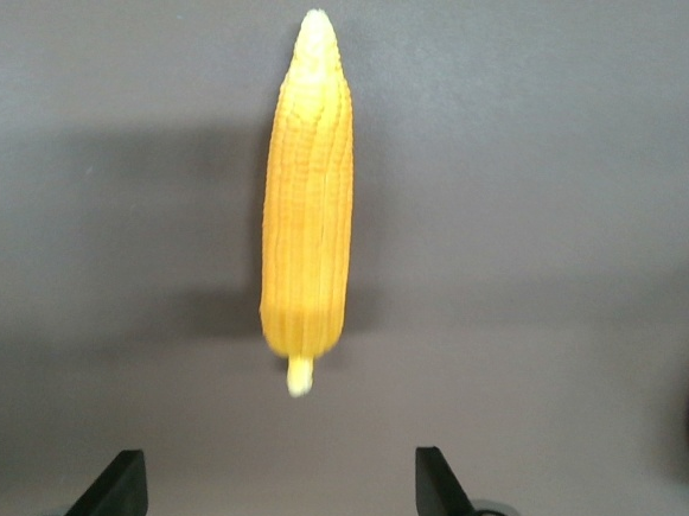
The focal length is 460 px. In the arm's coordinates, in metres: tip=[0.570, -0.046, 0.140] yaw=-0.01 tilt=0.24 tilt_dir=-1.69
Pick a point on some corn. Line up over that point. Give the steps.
Corn: at (310, 202)
Going straight down, the gripper lands at: (295, 332)
Gap right in the image ≈ 0.009 m
Gap up in the image ≈ 0.072 m
Image right, in the arm's axes = (cos(yaw), sin(yaw)) = (cos(-0.01), sin(-0.01)) = (1.000, -0.010)
Image up, in the arm's axes = (-sin(yaw), cos(yaw)) = (0.010, 1.000)
Move = gap right × image right + gap up × image up = 0.009 × (1.000, -0.010) + 0.072 × (0.010, 1.000) = (0.010, 0.072) m
New position = tip + move = (0.570, -0.046) + (0.010, 0.072) = (0.580, 0.026) m
Length of the move = √(0.010² + 0.072²) = 0.073 m
Lined up to begin with (within 0.02 m)? 0.073 ≥ 0.02, so no
